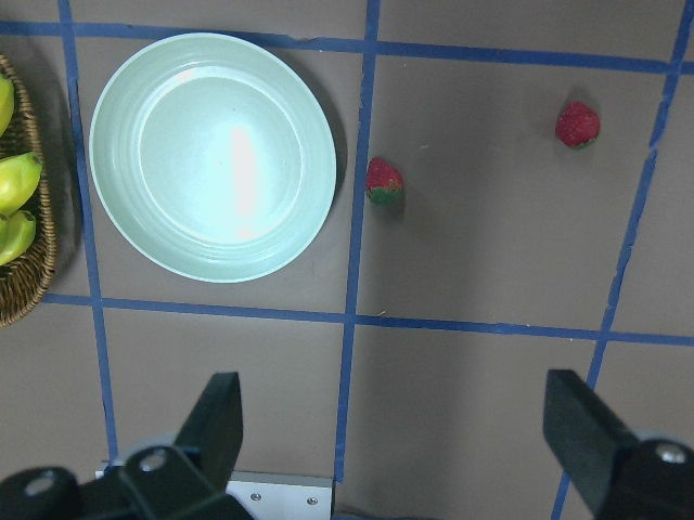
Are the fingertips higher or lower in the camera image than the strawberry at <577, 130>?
Lower.
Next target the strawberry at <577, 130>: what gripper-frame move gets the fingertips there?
Right by 15.0 cm / up by 8.7 cm / forward by 24.9 cm.
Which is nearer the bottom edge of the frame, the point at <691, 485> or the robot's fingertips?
The point at <691, 485>.
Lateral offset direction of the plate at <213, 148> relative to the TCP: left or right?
Left.
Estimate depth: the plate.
Roughly 41.7 cm.
